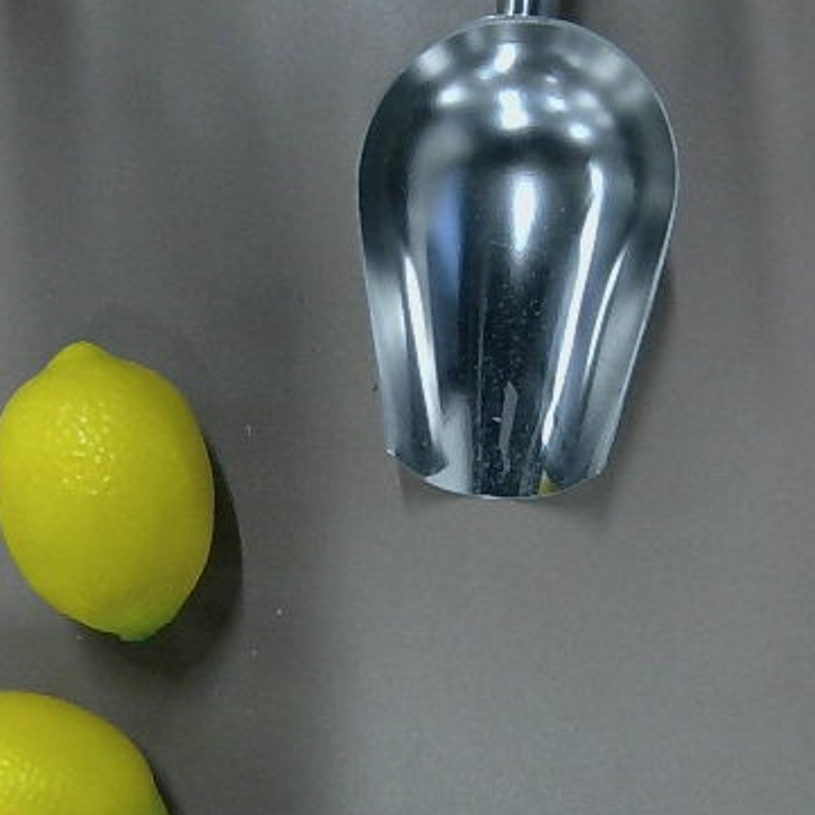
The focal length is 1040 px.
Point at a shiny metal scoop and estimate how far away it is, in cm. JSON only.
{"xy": [518, 165], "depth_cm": 32.0}
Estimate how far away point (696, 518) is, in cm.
35.6
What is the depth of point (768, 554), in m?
0.355
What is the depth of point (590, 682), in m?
0.358
